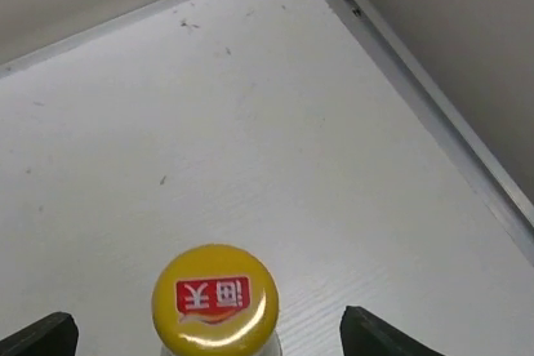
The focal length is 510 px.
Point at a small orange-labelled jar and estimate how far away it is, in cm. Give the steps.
Location: (214, 296)
Edges: (160, 338), (274, 330)
Size in the image = sqrt((274 - 160)^2 + (338 - 330)^2) = 114 px
True size ≈ 2.8 cm
Depth = focal length * true size / size in the image = 510 * 2.8 / 114 = 12.5 cm
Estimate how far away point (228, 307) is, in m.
0.127
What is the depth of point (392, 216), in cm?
34.4
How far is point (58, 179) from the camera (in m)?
0.354
